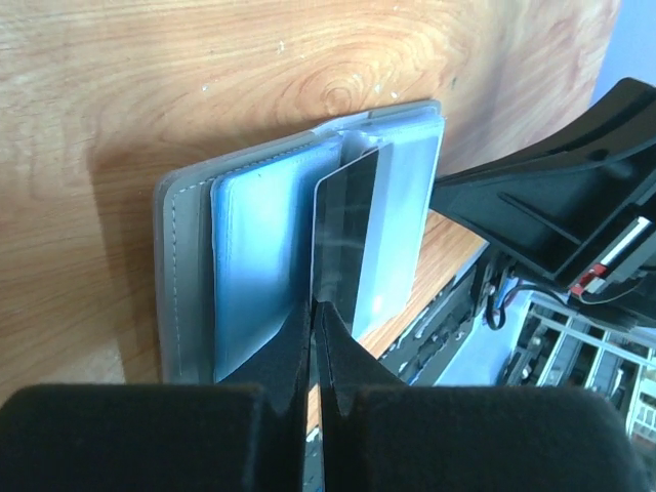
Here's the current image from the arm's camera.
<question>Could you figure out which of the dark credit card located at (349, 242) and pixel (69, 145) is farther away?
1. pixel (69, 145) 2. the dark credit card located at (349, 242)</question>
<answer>2</answer>
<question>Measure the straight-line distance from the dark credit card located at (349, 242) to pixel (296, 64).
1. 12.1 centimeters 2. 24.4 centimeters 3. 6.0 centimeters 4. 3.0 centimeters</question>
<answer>3</answer>
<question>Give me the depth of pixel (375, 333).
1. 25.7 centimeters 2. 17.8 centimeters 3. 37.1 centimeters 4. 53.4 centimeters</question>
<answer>1</answer>
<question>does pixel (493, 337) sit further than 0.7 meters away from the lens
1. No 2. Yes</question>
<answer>1</answer>
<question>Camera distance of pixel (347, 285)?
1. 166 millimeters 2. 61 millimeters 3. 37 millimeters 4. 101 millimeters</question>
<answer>1</answer>
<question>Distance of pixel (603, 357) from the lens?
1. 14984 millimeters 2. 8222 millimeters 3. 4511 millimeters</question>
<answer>3</answer>
